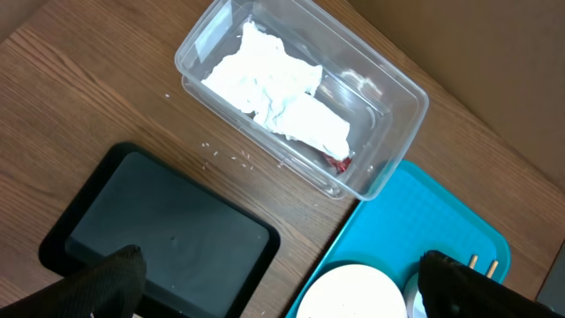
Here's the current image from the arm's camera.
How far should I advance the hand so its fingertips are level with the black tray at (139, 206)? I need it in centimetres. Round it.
27
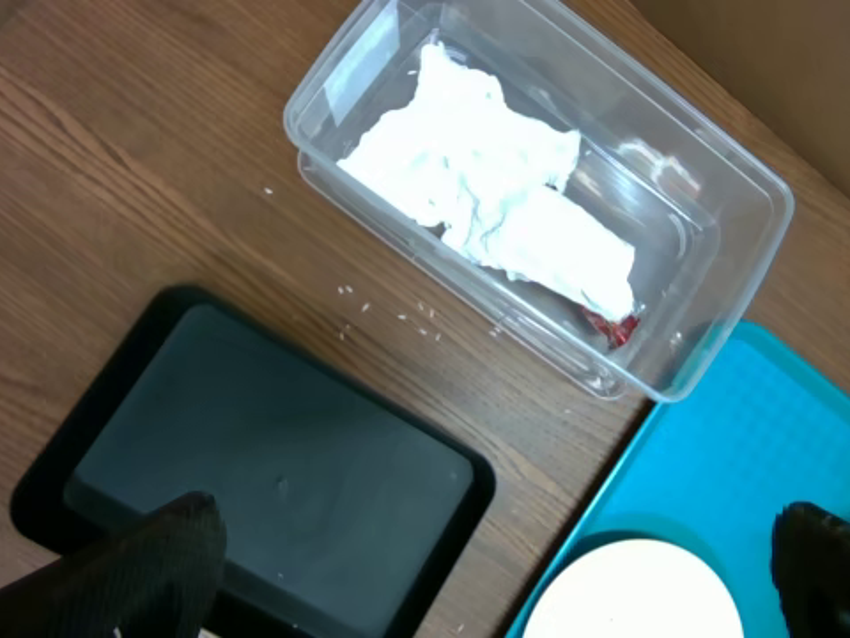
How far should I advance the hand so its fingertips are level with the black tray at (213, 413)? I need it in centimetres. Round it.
27
